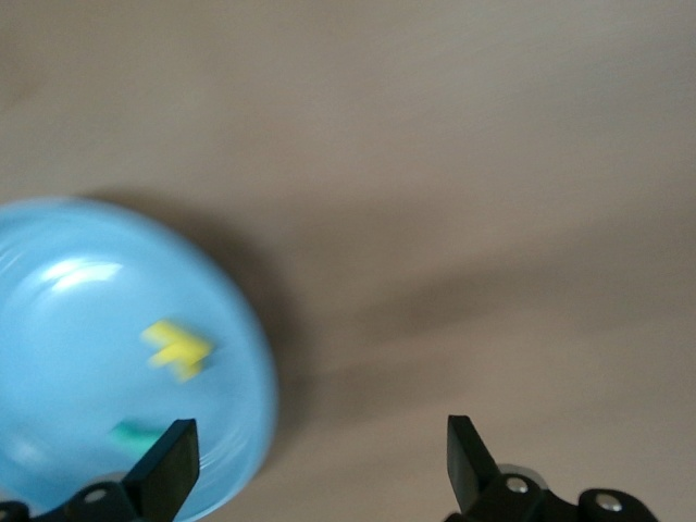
[request] Measured from the gripper's fingertips, which is closer: the yellow letter near (177, 349) or the blue plate near (66, 326)? Format: JSON
[reply] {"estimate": "yellow letter"}
[request] Determine whether the gripper fingers lie to the left or right of the teal letter near (136, 434) in image coordinates. Format: JSON
[reply] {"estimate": "right"}
[request] Down or up in the picture: which way must the teal letter near (136, 434) go to end up at the blue plate near (66, 326)? Format: JSON
[reply] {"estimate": "up"}
[request] Would the fingertips go beyond being level with the teal letter near (136, 434) if the gripper moved 17cm the way it points? Format: JSON
[reply] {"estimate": true}
